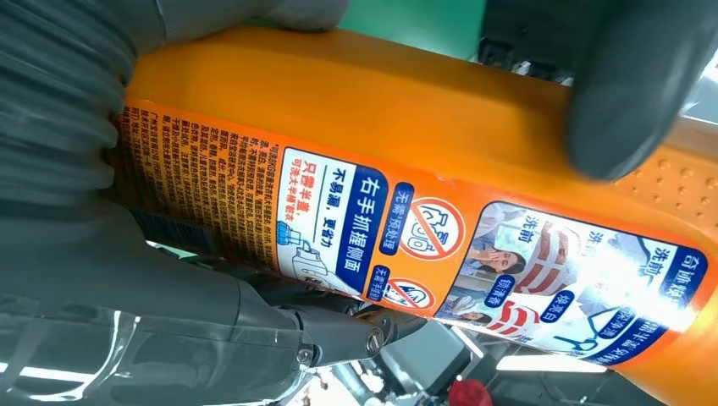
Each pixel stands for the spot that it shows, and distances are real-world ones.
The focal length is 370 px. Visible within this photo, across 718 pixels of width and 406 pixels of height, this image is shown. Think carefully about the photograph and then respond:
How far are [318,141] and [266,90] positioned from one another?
0.018m

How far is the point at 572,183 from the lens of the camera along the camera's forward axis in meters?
0.080

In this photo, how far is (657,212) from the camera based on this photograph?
79mm

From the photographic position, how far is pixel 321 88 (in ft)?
0.281

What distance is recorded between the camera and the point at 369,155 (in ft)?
0.273

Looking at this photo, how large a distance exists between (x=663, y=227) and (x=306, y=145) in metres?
0.082

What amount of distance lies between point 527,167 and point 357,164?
38 mm

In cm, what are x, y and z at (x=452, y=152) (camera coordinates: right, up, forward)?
(2.1, 1.2, 8.1)

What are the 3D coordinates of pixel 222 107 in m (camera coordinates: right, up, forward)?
(-0.032, 0.024, 0.086)

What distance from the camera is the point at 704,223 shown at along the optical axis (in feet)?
0.258

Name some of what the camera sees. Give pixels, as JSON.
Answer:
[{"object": "orange bottle", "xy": [407, 110]}]

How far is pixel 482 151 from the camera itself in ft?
0.265

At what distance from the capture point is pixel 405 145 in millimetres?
82

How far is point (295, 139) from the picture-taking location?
0.279ft

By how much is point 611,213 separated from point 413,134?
0.047 m
